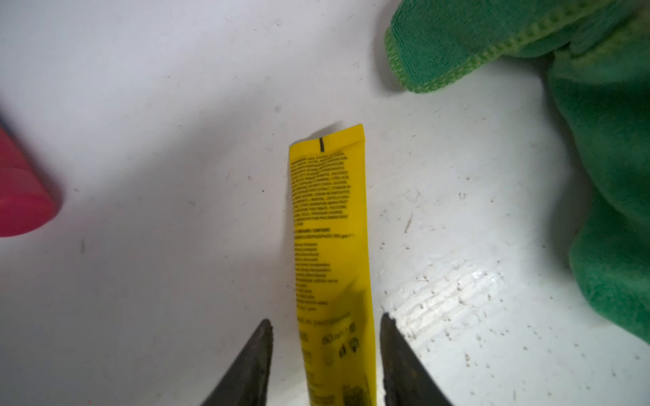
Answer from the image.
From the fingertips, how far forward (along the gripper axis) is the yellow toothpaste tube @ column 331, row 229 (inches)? 0.9in.
